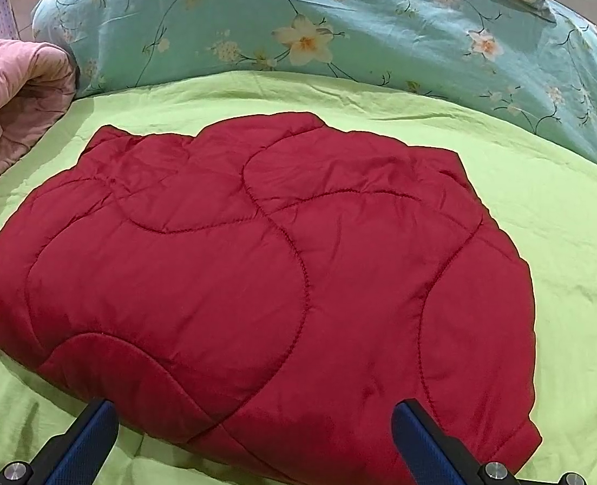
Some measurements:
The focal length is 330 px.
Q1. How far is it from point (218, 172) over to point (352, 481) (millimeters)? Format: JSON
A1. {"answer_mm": 229}

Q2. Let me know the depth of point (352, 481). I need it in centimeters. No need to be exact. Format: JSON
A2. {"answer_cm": 14}

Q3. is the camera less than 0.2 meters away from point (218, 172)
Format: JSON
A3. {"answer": false}

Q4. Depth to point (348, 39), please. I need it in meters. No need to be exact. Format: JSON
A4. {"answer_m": 0.51}

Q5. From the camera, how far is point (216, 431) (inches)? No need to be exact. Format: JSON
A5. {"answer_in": 6}

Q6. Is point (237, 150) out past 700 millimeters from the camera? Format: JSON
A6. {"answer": false}

